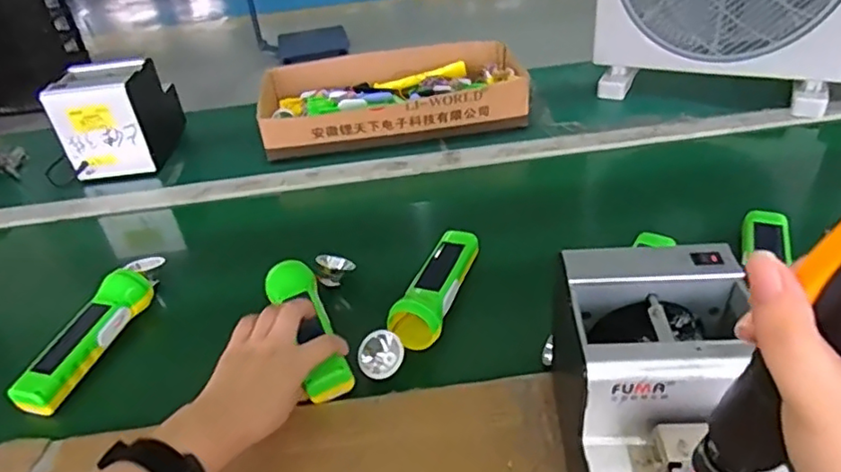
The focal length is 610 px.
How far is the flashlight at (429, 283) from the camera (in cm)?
64.4
